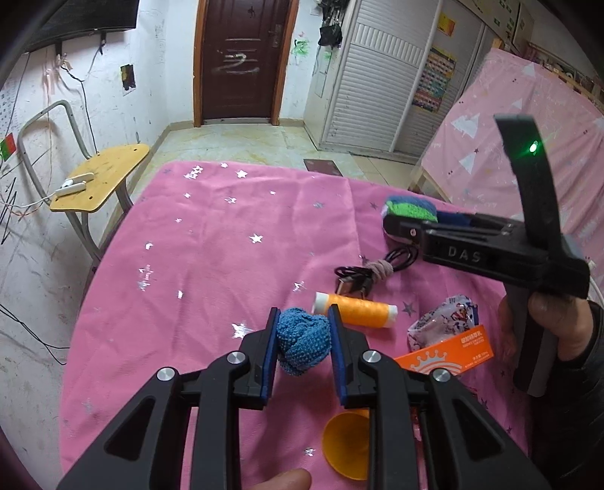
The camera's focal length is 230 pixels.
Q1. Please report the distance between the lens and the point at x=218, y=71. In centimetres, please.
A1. 158.9

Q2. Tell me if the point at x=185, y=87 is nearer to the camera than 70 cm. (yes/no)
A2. no

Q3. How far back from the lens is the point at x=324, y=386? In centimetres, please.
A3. 12.5

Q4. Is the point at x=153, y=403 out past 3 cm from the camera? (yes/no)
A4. yes

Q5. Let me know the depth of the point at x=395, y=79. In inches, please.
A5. 55.5

